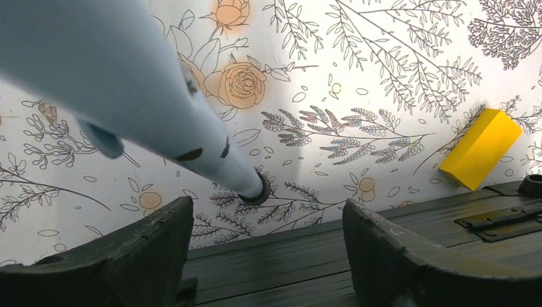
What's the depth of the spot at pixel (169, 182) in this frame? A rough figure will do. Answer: 19 cm.
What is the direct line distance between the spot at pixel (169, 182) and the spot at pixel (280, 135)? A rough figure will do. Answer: 7 cm.
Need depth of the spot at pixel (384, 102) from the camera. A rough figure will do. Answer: 20 cm.
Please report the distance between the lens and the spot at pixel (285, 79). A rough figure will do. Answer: 18 cm.
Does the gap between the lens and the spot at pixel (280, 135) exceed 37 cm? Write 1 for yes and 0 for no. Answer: 0
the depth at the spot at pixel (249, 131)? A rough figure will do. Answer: 19 cm.
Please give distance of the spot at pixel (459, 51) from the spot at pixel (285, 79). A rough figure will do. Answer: 11 cm.
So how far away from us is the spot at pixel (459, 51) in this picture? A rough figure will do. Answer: 20 cm.
